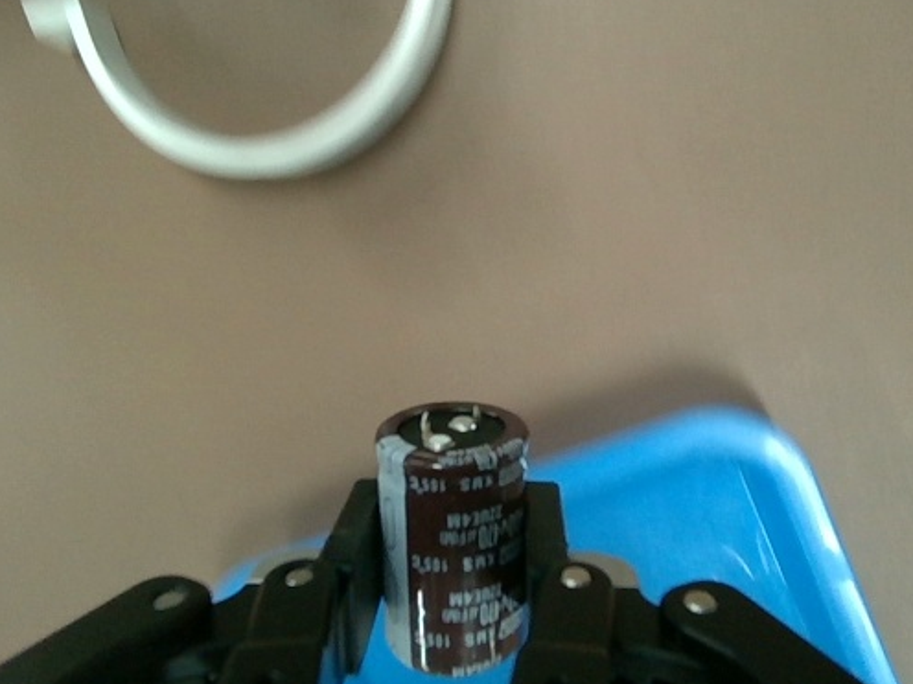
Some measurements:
How broad is the dark-brown capacitor? Roughly is fine. Say it as you would aloud.

Three centimetres.

Need the dark-brown capacitor's length. Roughly is fine. Say it as you would aloud.

Five centimetres.

From the camera, how far is the dark-brown capacitor? Roughly is fine. Say it as you would aloud.

Thirteen centimetres.

